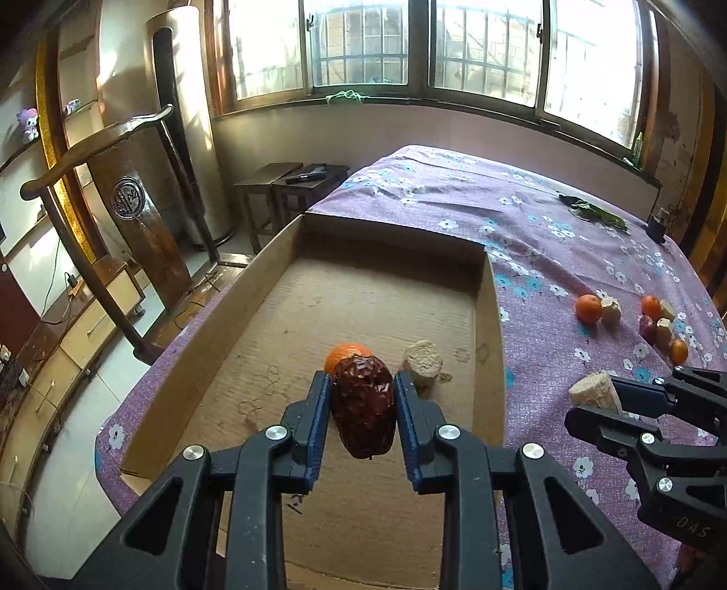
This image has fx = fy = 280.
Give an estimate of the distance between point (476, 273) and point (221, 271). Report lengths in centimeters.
70.3 centimeters
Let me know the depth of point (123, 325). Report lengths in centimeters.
46.9 centimeters
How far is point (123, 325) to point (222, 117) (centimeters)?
163.2 centimeters
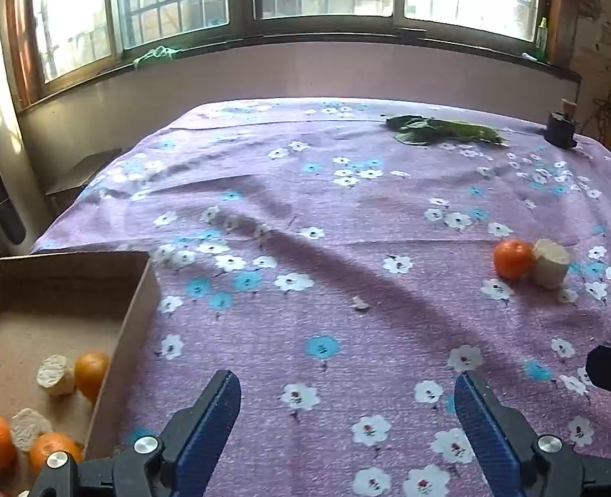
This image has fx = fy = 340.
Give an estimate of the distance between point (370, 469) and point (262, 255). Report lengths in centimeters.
18.8 centimeters
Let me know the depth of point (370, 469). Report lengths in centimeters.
14.4 centimeters
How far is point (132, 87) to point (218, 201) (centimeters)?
132.3 centimeters
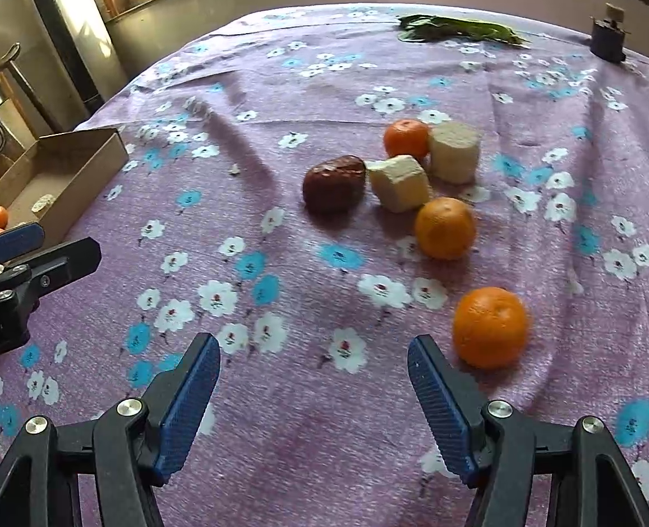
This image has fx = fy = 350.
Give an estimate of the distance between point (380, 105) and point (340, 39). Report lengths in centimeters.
22.7 centimeters
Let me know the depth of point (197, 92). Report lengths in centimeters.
38.1 centimeters
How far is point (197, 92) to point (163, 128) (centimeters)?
8.9 centimeters
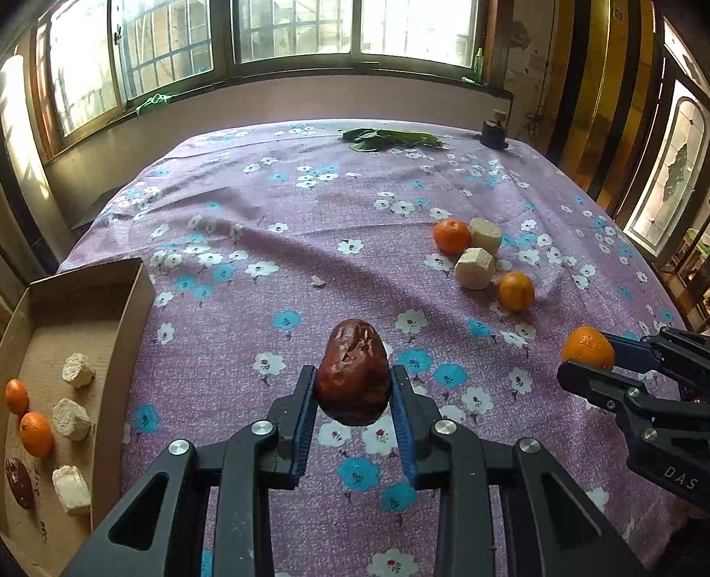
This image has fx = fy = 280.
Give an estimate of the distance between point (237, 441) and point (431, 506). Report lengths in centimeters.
11.6 centimeters
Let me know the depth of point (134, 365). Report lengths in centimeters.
16.4 centimeters
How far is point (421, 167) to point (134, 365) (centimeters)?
42.8 centimeters
